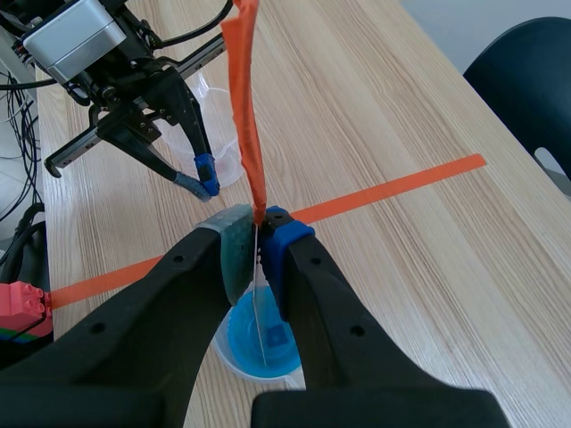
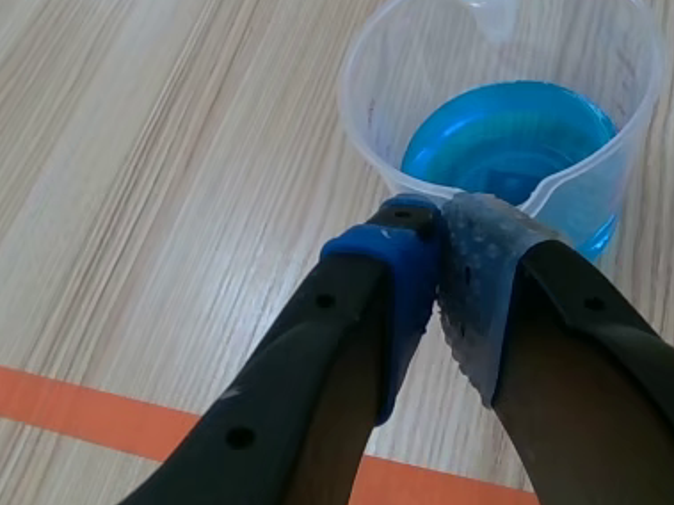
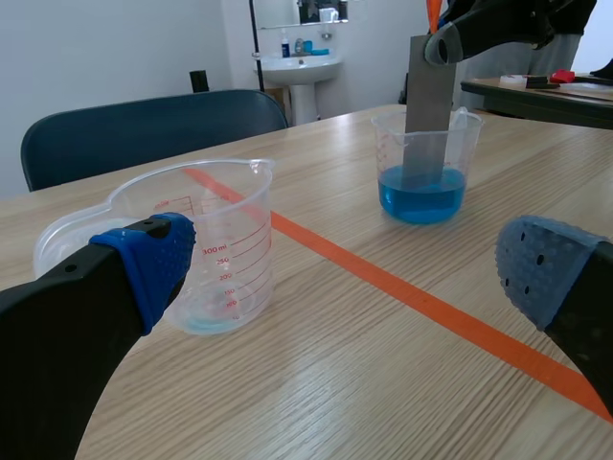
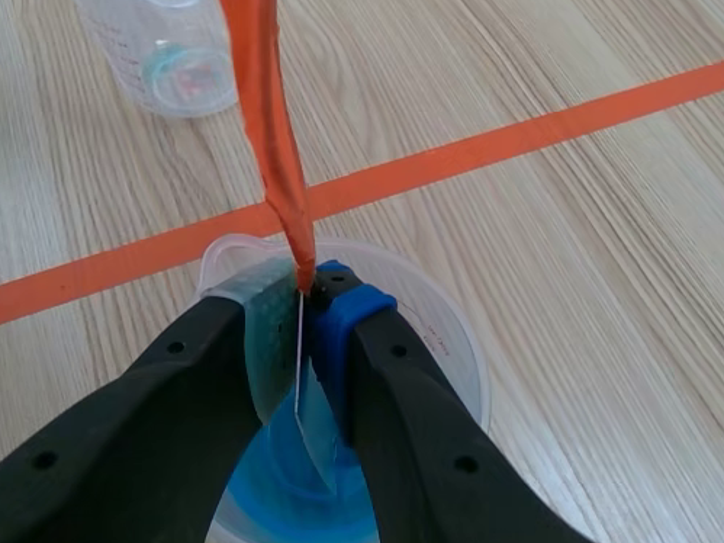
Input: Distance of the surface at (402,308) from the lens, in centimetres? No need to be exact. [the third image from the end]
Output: 10
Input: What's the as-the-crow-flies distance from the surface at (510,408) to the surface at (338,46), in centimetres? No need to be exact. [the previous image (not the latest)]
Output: 283
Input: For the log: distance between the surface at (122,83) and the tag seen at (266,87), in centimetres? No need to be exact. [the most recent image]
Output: 23
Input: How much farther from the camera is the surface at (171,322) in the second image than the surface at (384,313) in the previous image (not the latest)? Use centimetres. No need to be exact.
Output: 6
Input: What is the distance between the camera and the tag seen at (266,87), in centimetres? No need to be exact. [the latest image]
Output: 9
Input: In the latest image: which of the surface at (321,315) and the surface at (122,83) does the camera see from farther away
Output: surface at (122,83)
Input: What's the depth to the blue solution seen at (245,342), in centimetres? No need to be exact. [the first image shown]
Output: 33
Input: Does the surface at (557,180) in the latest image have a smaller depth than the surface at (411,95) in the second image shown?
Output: no
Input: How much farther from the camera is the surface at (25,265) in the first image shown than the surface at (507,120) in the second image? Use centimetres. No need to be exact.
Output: 12
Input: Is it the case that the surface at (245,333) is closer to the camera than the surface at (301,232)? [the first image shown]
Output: no
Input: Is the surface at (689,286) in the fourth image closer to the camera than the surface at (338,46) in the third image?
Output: yes
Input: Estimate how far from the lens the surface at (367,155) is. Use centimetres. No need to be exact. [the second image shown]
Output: 19
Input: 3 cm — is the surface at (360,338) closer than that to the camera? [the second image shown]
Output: no
